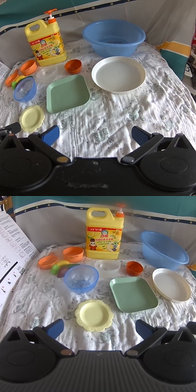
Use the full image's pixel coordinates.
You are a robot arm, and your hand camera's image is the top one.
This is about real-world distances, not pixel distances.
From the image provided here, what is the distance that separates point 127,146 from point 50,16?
516 mm

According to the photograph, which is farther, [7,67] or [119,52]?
[7,67]

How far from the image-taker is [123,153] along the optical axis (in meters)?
0.231

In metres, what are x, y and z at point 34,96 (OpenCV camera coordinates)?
(-0.240, -0.004, 0.372)

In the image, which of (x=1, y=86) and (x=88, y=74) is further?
(x=1, y=86)

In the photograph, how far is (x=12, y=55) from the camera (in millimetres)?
545

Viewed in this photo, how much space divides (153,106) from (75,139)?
23.1 cm

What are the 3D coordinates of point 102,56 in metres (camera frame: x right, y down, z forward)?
(0.021, -0.179, 0.456)

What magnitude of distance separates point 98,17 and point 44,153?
618 millimetres

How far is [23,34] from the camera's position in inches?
18.19

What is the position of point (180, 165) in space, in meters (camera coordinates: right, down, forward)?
(0.046, 0.037, 0.040)

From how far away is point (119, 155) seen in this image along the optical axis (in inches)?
9.10

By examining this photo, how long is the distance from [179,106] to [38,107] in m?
0.454

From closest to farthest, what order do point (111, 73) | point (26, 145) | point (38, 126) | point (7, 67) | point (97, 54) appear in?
point (26, 145), point (38, 126), point (111, 73), point (97, 54), point (7, 67)

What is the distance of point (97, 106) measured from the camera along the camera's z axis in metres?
0.322

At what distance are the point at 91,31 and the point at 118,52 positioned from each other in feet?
0.644

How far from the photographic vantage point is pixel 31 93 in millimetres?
337

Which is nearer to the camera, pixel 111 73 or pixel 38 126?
pixel 38 126

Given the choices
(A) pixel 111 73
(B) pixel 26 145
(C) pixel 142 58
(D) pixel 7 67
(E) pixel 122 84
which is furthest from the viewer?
(D) pixel 7 67

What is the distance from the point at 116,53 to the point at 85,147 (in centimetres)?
34.8

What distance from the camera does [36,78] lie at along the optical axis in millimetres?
435

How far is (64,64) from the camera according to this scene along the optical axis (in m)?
0.465

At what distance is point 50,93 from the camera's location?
0.373m
